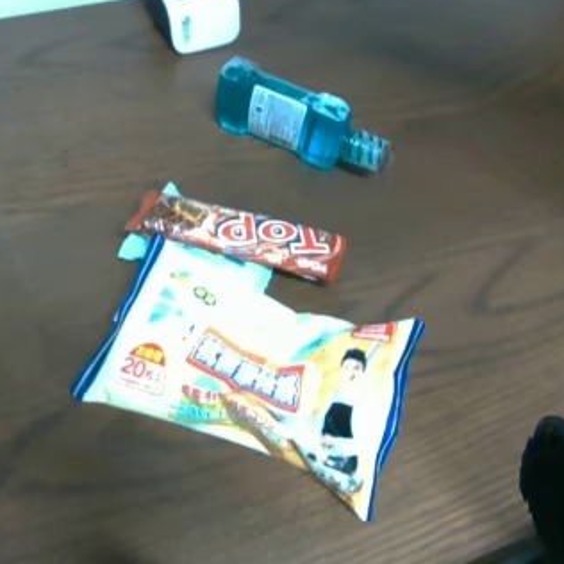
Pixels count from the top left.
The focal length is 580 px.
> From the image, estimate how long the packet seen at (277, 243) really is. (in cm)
18 centimeters
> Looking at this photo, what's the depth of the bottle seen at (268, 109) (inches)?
22 inches
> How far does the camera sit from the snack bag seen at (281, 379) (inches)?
16 inches
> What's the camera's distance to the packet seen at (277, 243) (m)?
0.48 meters
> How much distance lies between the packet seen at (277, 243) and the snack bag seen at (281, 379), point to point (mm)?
121 millimeters
